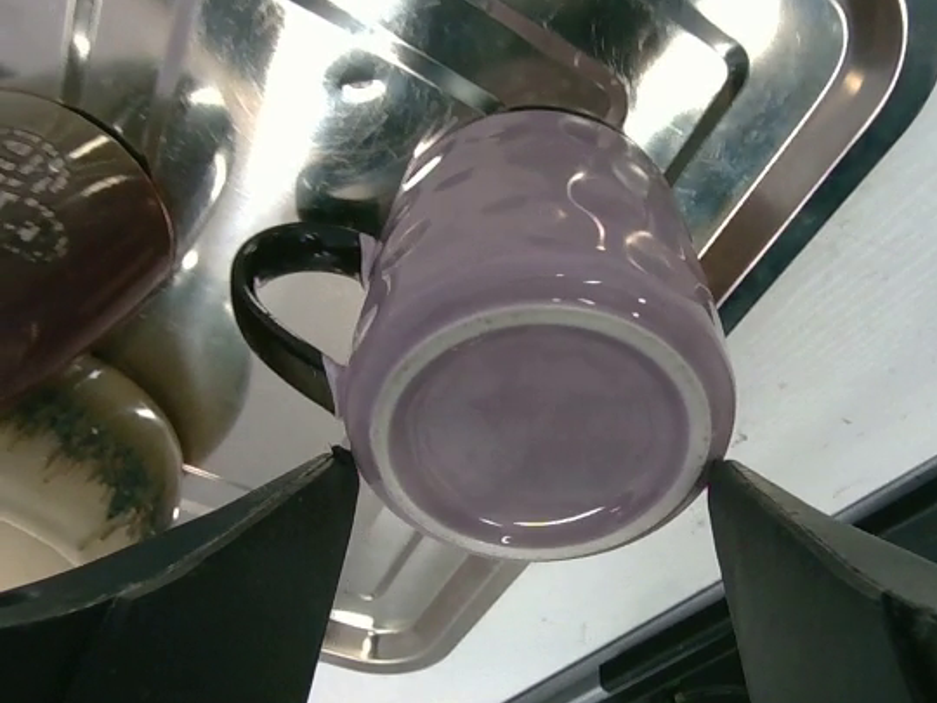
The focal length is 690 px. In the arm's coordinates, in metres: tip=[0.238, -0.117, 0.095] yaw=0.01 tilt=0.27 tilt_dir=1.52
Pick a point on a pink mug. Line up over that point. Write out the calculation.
Pink mug: pixel (533, 398)
Spot straight below the gripper: (528, 471)
Error right in the image ≈ 0.002 m
Error up in the image ≈ 0.023 m
Image right, in the arm's axes = (cos(yaw), sin(yaw)) = (cos(0.01), sin(0.01)) = (1.000, 0.010)
Image up, in the arm's axes = (-sin(yaw), cos(yaw)) = (-0.010, 1.000)
Move = error right · image right + error up · image up = 0.002 · (1.000, 0.010) + 0.023 · (-0.010, 1.000) = (0.002, 0.023) m
New position = tip + move = (0.238, -0.117) + (0.002, 0.023) = (0.240, -0.094) m
Length of the move = √(0.002² + 0.023²) = 0.023 m
Already lined up (within 0.02 m)? 0.023 ≥ 0.02, so no
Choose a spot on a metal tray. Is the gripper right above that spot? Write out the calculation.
Metal tray: pixel (275, 94)
Spot straight below the gripper: (528, 471)
Error right in the image ≈ -0.068 m
Error up in the image ≈ 0.061 m
Image right, in the arm's axes = (cos(yaw), sin(yaw)) = (cos(0.01), sin(0.01)) = (1.000, 0.010)
Image up, in the arm's axes = (-sin(yaw), cos(yaw)) = (-0.010, 1.000)
Move = error right · image right + error up · image up = -0.068 · (1.000, 0.010) + 0.061 · (-0.010, 1.000) = (-0.069, 0.060) m
New position = tip + move = (0.238, -0.117) + (-0.069, 0.060) = (0.169, -0.057) m
Length of the move = √((-0.069)² + 0.060²) = 0.091 m
Lined up (within 0.02 m)? 0.091 ≥ 0.02, so no
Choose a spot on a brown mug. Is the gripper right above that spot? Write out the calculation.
Brown mug: pixel (87, 236)
Spot straight below the gripper: (528, 471)
Error right in the image ≈ -0.111 m
Error up in the image ≈ 0.034 m
Image right, in the arm's axes = (cos(yaw), sin(yaw)) = (cos(0.01), sin(0.01)) = (1.000, 0.010)
Image up, in the arm's axes = (-sin(yaw), cos(yaw)) = (-0.010, 1.000)
Move = error right · image right + error up · image up = -0.111 · (1.000, 0.010) + 0.034 · (-0.010, 1.000) = (-0.111, 0.033) m
New position = tip + move = (0.238, -0.117) + (-0.111, 0.033) = (0.127, -0.084) m
Length of the move = √((-0.111)² + 0.033²) = 0.116 m
Lined up (within 0.02 m)? 0.116 ≥ 0.02, so no
